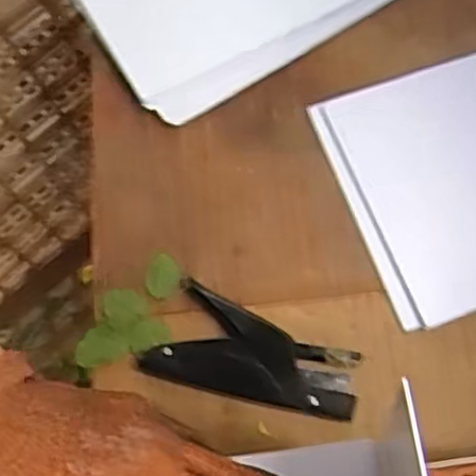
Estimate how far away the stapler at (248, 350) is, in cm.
49.9
